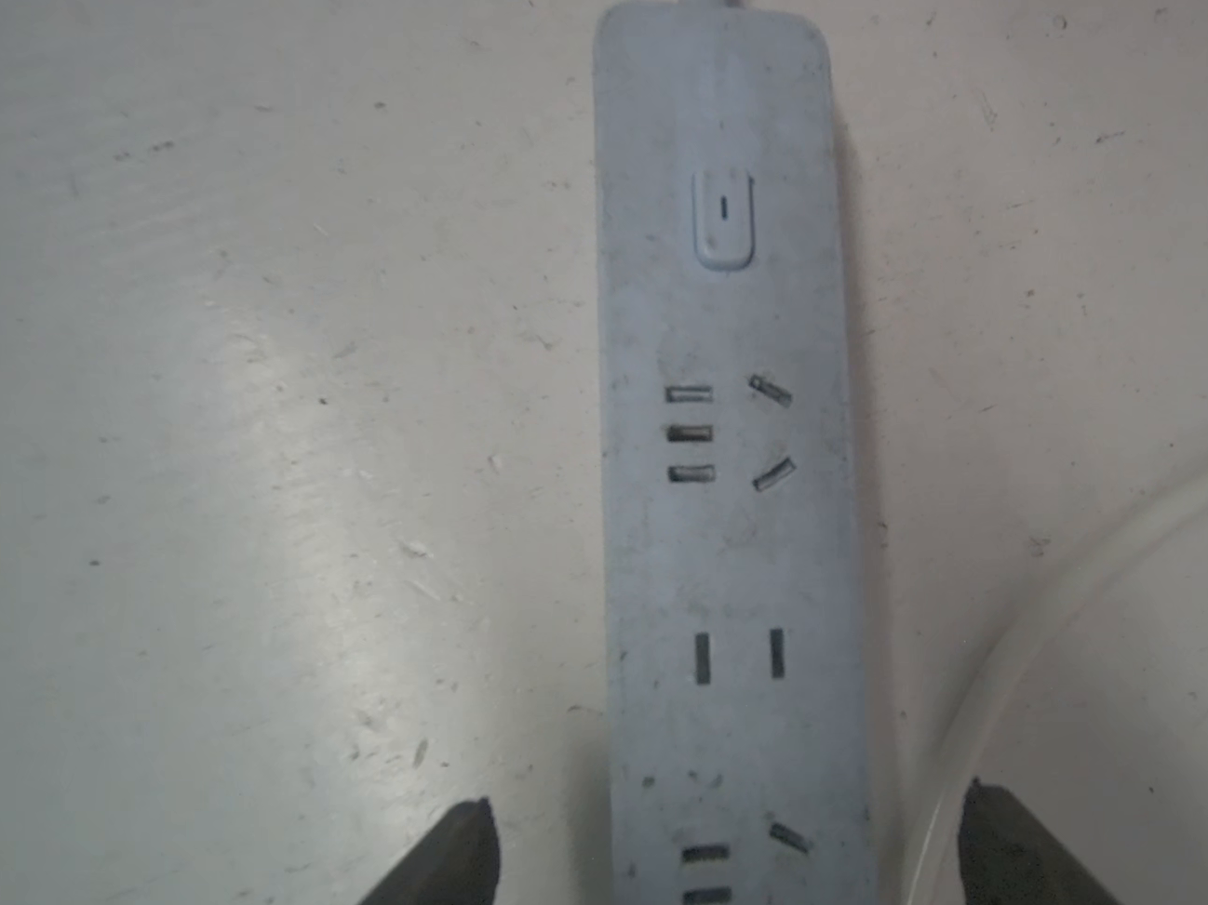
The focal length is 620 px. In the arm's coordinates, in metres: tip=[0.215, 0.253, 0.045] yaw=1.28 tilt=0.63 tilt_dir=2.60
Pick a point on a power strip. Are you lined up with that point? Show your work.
Power strip: pixel (744, 858)
Going straight down, the gripper lands at: (691, 812)
Offset right in the image ~ 0.009 m
Offset up in the image ~ -0.007 m
Image right, in the arm's axes = (cos(yaw), sin(yaw)) = (cos(1.28), sin(1.28)) = (0.287, 0.958)
Image up, in the arm's axes = (-sin(yaw), cos(yaw)) = (-0.958, 0.287)
Move = offset right * image right + offset up * image up = 0.009 * (0.287, 0.958) + (-0.007) * (-0.958, 0.287) = (0.009, 0.007) m
Target = tip + move = (0.215, 0.253) + (0.009, 0.007) = (0.224, 0.260) m
Distance to move = sqrt(0.009**2 + 0.007**2) = 0.011 m
Lined up (within 0.02 m)? 0.011 < 0.02, so yes
